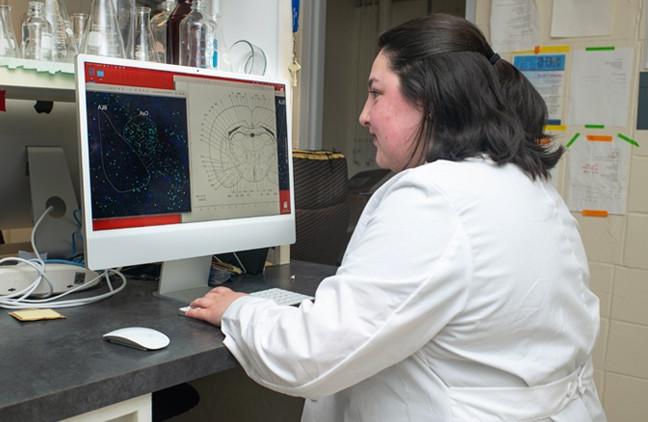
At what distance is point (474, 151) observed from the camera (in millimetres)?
1013

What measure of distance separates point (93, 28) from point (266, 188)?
19.8 inches

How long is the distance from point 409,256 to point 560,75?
1.66m

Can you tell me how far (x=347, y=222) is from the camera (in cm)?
247

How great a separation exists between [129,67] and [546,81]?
1620 millimetres

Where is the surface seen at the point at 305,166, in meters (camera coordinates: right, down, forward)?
(-0.07, -0.16, 2.26)

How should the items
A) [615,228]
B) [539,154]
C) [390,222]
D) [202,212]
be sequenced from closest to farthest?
[390,222]
[539,154]
[202,212]
[615,228]

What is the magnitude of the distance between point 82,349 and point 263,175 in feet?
2.02

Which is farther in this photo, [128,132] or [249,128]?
[249,128]

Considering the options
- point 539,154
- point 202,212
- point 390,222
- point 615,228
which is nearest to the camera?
point 390,222

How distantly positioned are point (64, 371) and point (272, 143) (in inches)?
29.9

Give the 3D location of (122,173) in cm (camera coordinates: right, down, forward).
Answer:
(-38, -7, 116)

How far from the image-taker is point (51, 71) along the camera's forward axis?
1.20 m

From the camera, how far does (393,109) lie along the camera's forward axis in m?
1.07

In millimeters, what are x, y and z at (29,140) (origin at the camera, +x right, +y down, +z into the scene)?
(-704, -169, 1486)

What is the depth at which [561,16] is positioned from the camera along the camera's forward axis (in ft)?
7.25

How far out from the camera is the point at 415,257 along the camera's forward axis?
86cm

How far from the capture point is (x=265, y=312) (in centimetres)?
101

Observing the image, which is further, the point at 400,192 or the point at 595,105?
the point at 595,105

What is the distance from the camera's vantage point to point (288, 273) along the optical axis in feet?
5.17

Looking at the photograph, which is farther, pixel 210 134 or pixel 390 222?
pixel 210 134

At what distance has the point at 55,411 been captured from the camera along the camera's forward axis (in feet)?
2.57

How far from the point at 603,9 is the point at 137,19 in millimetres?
1570
